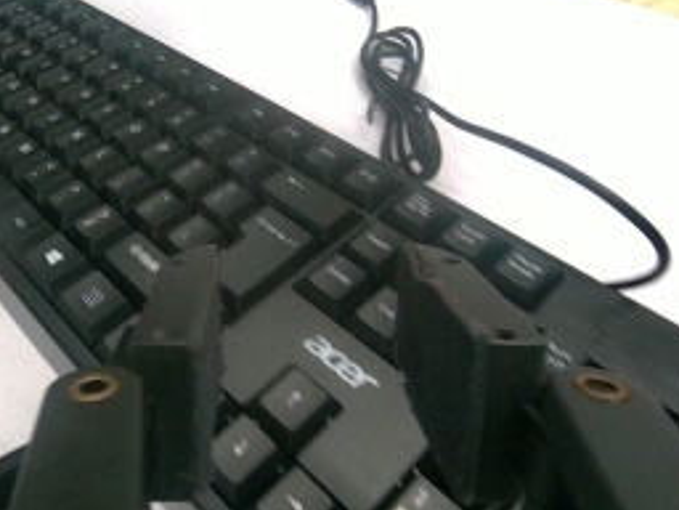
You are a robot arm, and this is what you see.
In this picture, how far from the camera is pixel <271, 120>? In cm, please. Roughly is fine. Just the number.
23
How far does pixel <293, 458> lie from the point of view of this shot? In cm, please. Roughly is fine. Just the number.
14
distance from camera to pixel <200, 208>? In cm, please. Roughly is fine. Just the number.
20
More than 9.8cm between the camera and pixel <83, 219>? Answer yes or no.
Yes.
